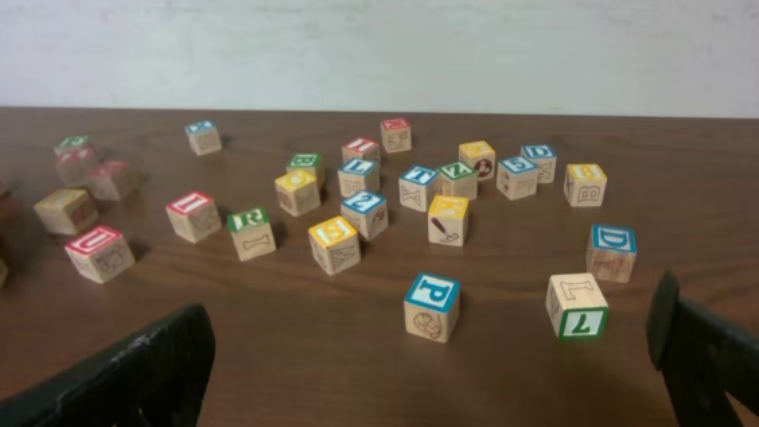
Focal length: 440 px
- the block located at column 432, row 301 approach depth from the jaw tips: 16cm
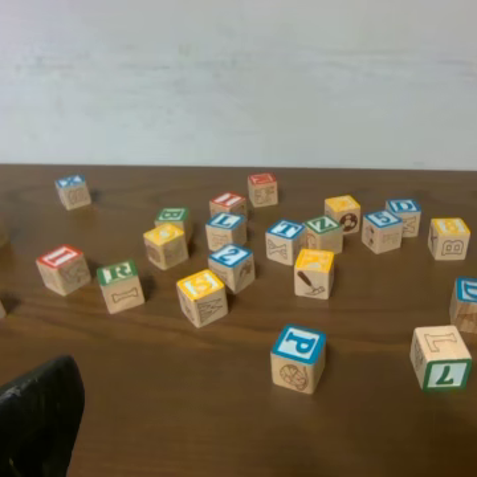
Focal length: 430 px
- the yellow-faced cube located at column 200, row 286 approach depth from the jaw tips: 23cm
